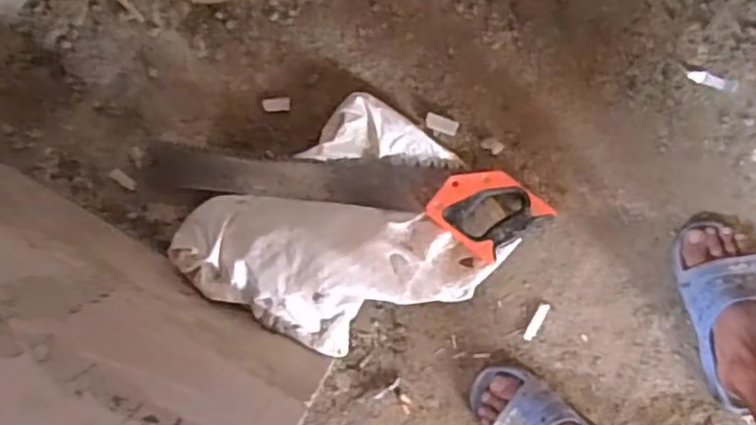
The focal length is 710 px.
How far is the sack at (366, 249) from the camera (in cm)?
95.9
